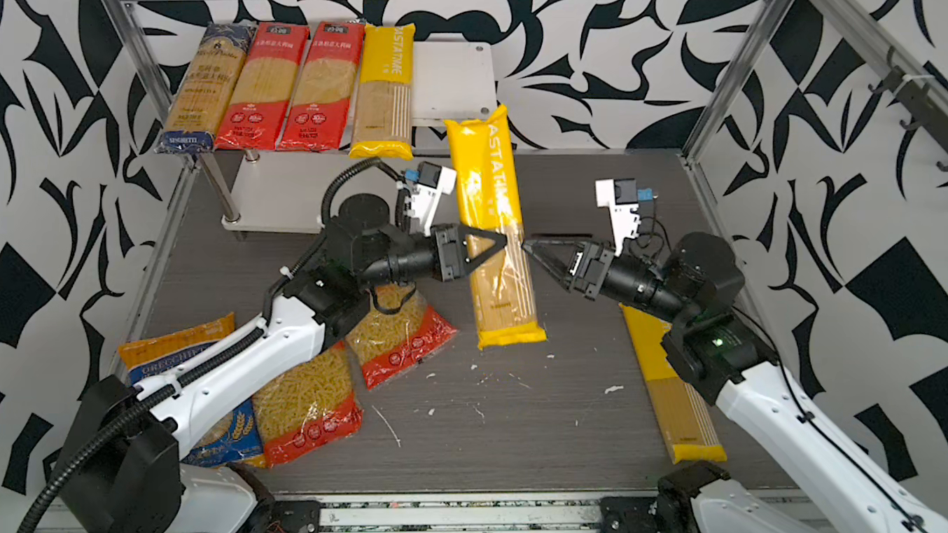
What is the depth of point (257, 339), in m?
0.51
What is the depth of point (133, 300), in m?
1.05
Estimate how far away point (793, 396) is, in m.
0.50
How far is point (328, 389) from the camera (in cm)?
84.9
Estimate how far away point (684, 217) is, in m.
1.15
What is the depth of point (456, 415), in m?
0.86
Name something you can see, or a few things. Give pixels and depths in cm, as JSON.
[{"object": "blue-ended spaghetti bag", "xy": [202, 94], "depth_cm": 80.1}]
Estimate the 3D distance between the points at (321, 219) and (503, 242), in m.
0.24
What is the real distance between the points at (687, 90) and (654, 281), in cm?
72.7
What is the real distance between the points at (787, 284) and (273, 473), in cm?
95.1
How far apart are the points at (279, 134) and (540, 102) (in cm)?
64.8
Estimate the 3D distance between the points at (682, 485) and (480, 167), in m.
0.48
